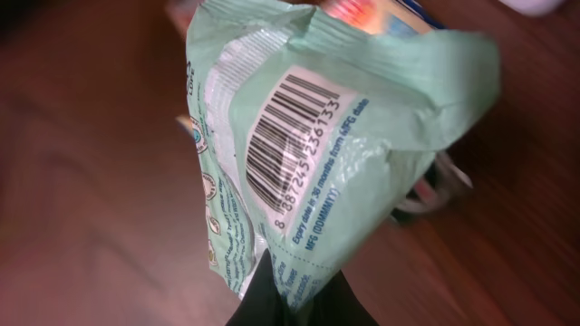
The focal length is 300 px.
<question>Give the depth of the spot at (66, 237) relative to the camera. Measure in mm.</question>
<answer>305 millimeters.</answer>
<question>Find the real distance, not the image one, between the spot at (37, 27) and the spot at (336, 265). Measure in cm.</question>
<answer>49.3 centimeters.</answer>
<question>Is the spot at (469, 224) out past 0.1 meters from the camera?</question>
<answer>Yes.</answer>
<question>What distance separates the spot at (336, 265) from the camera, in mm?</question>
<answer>67 millimeters.</answer>
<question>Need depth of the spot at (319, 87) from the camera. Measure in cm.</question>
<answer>6.8 centimeters.</answer>
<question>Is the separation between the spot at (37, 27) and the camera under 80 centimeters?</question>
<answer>Yes.</answer>
